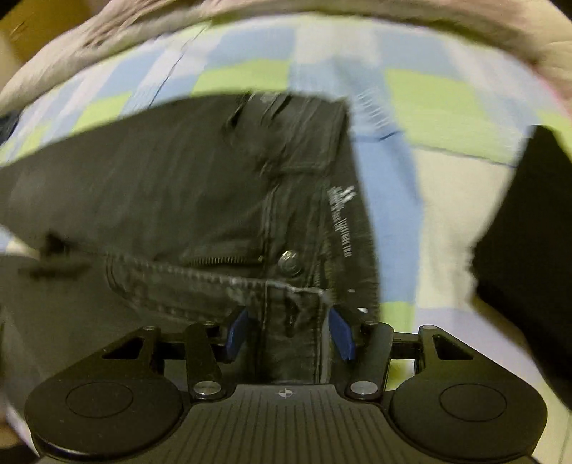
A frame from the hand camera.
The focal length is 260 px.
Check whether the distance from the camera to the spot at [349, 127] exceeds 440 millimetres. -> No.
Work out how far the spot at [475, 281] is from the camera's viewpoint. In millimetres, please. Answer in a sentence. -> Seen from the camera, the spot at [475, 281] lies at a depth of 179 millimetres.
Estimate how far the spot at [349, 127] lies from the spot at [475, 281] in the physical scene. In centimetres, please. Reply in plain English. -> Straight-line distance, the spot at [475, 281] to the spot at [349, 127]: 19.2 centimetres.
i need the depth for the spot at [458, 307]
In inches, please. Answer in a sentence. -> The camera is separated from the spot at [458, 307] by 6.8 inches.
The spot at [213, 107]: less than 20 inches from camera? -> Yes.
